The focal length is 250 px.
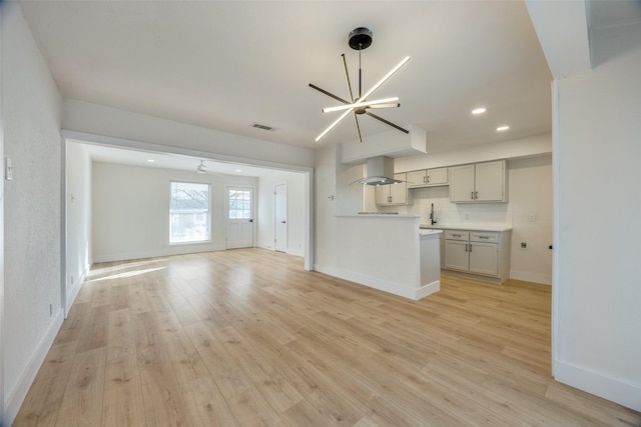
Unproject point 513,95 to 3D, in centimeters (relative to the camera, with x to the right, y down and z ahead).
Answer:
(211, -129, 277)

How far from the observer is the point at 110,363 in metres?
2.02

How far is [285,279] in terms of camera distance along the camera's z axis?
452 cm

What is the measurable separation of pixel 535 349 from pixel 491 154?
137 inches

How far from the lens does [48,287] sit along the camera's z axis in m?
2.31

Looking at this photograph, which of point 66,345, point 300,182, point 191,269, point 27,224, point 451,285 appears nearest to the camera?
point 27,224

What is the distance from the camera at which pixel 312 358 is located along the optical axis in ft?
6.86

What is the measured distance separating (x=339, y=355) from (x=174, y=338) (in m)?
1.57

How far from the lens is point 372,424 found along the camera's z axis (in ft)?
4.72

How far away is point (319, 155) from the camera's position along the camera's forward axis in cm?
513

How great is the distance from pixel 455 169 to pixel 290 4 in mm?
4520

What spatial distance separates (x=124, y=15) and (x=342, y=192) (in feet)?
12.4

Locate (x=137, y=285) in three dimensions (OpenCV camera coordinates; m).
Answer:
(-3.01, 1.19, 4.16)

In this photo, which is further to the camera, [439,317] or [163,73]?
[439,317]

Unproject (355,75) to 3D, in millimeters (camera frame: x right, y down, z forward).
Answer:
(325, -1300, 2375)

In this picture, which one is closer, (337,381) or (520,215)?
(337,381)

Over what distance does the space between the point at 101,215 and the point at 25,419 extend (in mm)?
6090

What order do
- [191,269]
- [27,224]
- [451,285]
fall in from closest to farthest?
[27,224] < [451,285] < [191,269]

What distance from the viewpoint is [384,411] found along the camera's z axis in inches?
60.5

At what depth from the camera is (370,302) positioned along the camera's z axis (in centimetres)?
338

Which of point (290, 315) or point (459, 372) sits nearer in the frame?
point (459, 372)

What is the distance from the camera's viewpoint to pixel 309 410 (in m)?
1.54

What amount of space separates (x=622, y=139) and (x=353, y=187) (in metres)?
3.73
